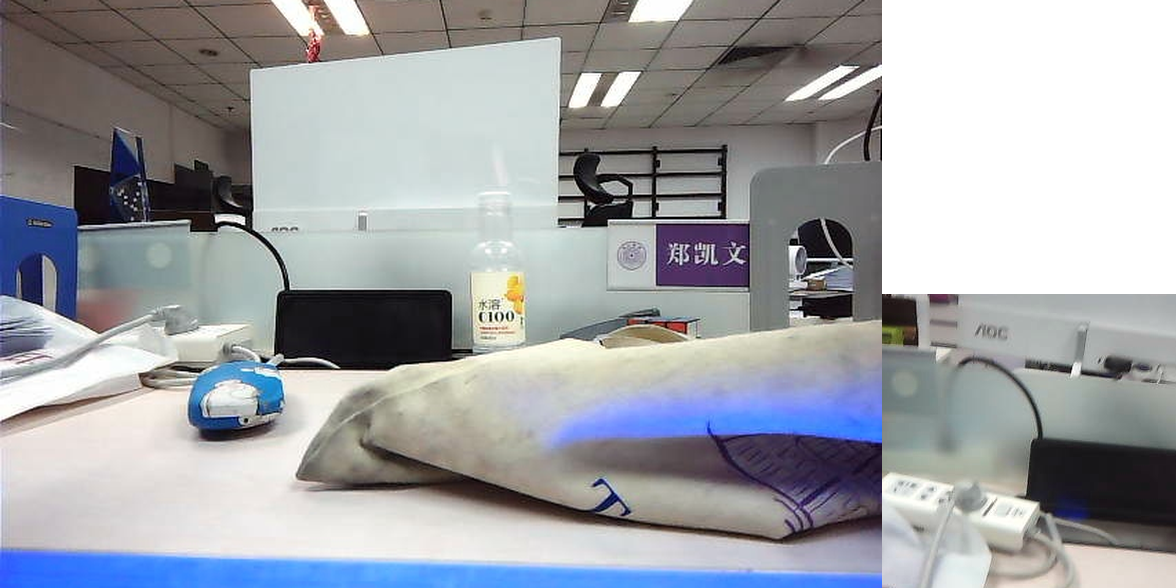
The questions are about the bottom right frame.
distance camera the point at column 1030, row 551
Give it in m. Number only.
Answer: 0.526
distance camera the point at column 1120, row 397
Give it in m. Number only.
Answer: 0.644
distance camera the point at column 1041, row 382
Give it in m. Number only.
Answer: 0.642
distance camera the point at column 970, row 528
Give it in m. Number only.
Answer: 0.494
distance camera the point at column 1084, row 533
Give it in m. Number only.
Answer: 0.578
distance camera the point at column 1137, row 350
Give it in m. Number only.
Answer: 0.785
